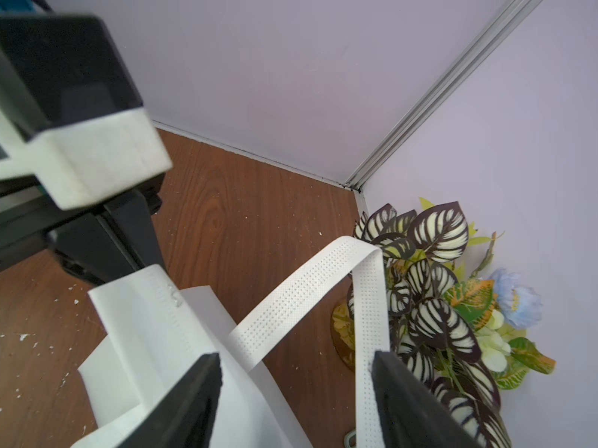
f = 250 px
What distance is the strap from the robot's fingertips? Tell me briefly.
My estimate: 0.107 m.
